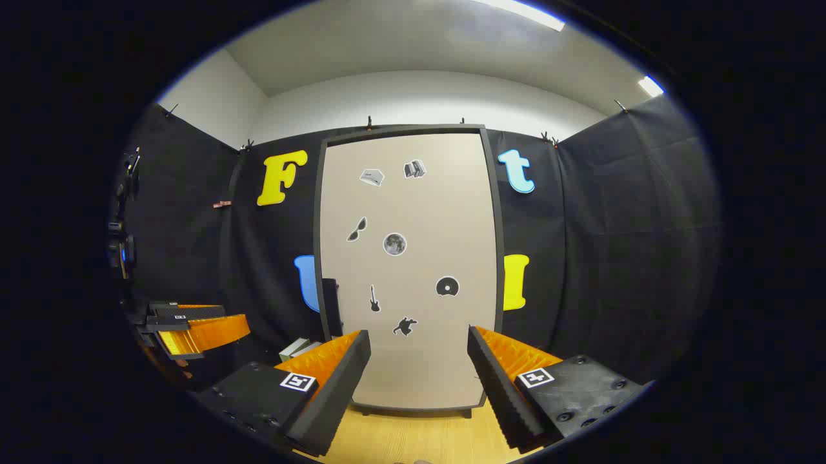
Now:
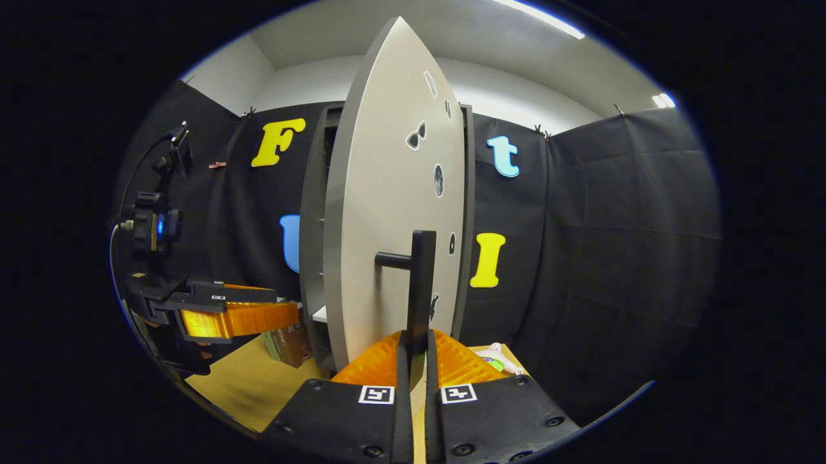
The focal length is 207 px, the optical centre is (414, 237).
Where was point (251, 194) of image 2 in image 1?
[262, 234]
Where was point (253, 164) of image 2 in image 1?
[259, 202]
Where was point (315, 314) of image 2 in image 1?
hidden
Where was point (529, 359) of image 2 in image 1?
hidden
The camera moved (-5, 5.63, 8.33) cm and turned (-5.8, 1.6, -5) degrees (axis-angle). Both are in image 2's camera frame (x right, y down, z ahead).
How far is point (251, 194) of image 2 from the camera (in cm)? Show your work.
In image 1: (262, 234)
Lens distortion: too large to triangulate
Depth by eye ≈ 73.0 cm
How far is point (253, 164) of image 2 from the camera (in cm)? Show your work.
In image 1: (259, 202)
Lens distortion: too large to triangulate
Depth by eye ≈ 72.4 cm
